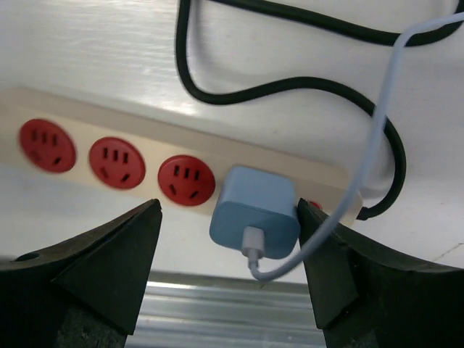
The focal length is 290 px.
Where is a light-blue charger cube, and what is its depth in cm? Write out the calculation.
Pixel: (257, 199)
Edge pixels: (217, 202), (298, 222)
Span in the image = √((298 − 217)² + (222 − 202)²) = 83 px
True span ≈ 4.0 cm
Depth = focal length × true span / span in the image = 290 × 4.0 / 83 = 14.0 cm
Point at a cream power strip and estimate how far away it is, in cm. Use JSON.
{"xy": [97, 146], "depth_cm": 17.2}
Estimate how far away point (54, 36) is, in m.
0.17
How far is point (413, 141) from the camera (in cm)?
19.5
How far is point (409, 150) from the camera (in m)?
0.20
